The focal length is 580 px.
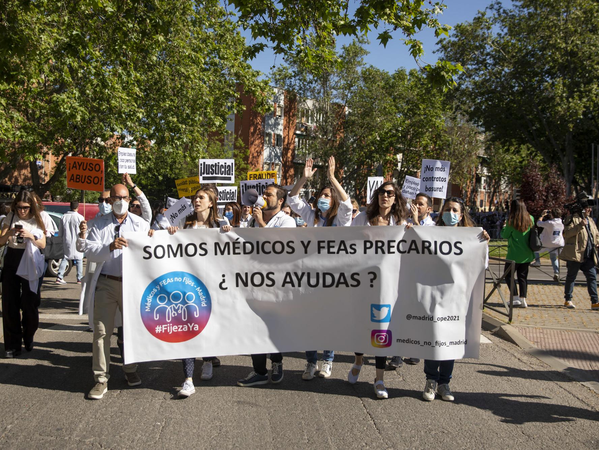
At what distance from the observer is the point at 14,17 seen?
783cm

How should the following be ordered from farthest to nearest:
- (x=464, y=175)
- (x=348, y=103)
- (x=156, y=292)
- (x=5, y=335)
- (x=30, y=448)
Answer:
(x=464, y=175) → (x=348, y=103) → (x=5, y=335) → (x=156, y=292) → (x=30, y=448)

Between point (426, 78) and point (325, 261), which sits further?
point (426, 78)

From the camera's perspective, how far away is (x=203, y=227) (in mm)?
5558

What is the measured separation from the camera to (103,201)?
6525mm

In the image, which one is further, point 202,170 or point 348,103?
point 348,103

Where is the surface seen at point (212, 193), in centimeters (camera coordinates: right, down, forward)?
(-87, -31, 576)

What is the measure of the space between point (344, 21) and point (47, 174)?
110 feet

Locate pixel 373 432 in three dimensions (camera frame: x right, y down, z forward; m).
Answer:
(0.57, 1.59, 4.44)

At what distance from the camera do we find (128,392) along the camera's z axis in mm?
5303

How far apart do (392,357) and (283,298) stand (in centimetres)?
185

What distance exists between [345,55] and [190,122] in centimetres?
2876

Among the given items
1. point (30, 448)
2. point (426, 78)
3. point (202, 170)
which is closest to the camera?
point (30, 448)

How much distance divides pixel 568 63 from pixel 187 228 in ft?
112

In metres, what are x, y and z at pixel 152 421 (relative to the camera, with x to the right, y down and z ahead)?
(-1.18, 1.56, 4.57)

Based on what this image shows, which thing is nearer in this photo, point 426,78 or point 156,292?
point 156,292

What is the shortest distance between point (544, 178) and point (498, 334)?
46.0 metres

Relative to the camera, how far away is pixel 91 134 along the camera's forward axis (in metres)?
15.6

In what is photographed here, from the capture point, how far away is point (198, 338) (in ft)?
17.2

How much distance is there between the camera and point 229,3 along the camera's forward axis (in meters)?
8.64

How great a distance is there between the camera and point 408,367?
6462 millimetres

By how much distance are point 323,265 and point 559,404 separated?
8.11ft

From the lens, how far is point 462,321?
525 centimetres
